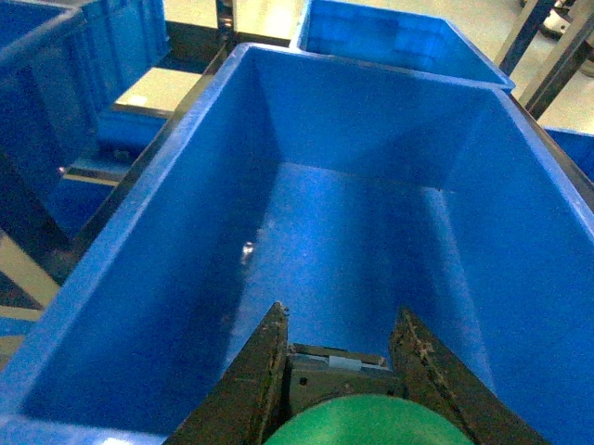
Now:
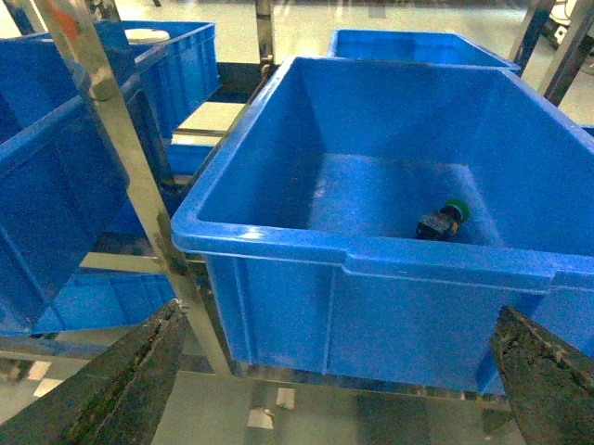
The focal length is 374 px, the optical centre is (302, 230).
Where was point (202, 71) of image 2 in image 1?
[145, 34]
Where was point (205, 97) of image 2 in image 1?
[149, 66]
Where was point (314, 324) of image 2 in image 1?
out of view
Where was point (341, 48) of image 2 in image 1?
[314, 22]
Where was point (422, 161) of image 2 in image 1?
[393, 181]
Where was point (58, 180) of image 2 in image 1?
out of view
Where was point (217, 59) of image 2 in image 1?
[166, 17]
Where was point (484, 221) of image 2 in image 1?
[454, 270]
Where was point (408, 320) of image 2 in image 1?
out of view
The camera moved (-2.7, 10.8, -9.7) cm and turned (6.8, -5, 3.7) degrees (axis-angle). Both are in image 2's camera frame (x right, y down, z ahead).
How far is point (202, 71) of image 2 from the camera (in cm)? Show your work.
Match in image 1: (145, 34)
Lens distortion: small
Corrected for the turn = (145, 34) rotated by (-6.8, 5, -3.7) degrees = (179, 101)
Disparity in y = 101 - 71 = 30 px
Pixels from centre = 101 - 230 = -129 px
Depth = (focal length × move down - pixels from centre × move ahead) / disparity = (374 × 10.8 - (-129) × (-9.7)) / 30 = (4039.2 - 1251.3) / 30 = 2787.9 / 30 = 92.9 cm
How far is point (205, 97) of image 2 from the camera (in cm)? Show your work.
Match in image 1: (149, 66)
Lens distortion: small
Corrected for the turn = (149, 66) rotated by (-6.8, 5, -3.7) degrees = (183, 129)
Disparity in y = 129 - 97 = 32 px
Pixels from centre = 129 - 230 = -101 px
Depth = (focal length × move down - pixels from centre × move ahead) / disparity = (374 × 10.8 - (-101) × (-9.7)) / 32 = (4039.2 - 979.7) / 32 = 3059.5 / 32 = 95.6 cm
